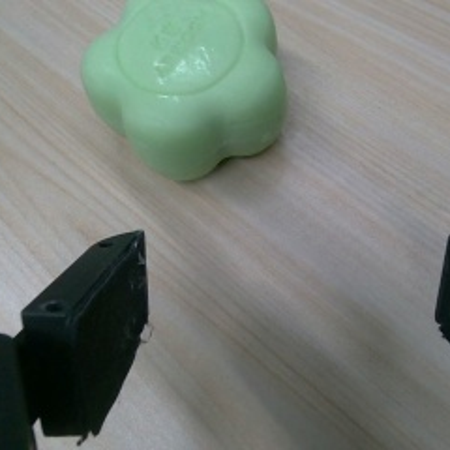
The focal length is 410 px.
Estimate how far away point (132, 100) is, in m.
0.118
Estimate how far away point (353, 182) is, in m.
0.143
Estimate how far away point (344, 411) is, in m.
0.120
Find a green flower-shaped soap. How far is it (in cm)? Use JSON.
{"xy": [182, 77], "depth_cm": 11.7}
